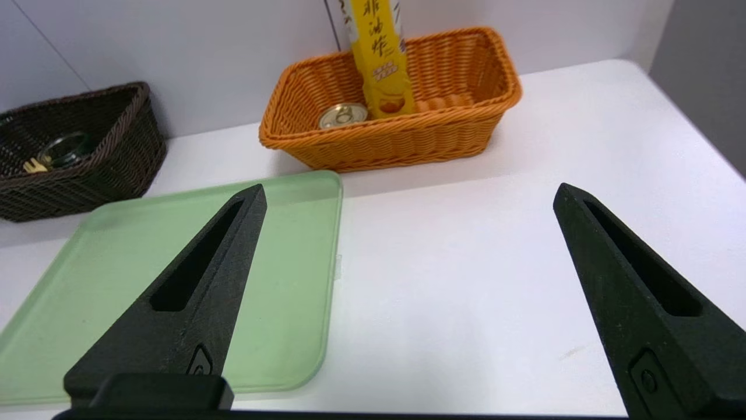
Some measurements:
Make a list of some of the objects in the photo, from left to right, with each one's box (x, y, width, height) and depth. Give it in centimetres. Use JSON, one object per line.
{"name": "dark brown wicker basket", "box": [0, 82, 166, 140], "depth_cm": 52.6}
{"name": "green tray", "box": [0, 171, 342, 234], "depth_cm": 35.1}
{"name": "orange wicker basket", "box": [259, 27, 263, 145], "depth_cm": 52.4}
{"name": "tin can", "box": [319, 103, 49, 27], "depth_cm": 52.1}
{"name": "yellow chip package", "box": [340, 0, 74, 118], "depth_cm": 39.5}

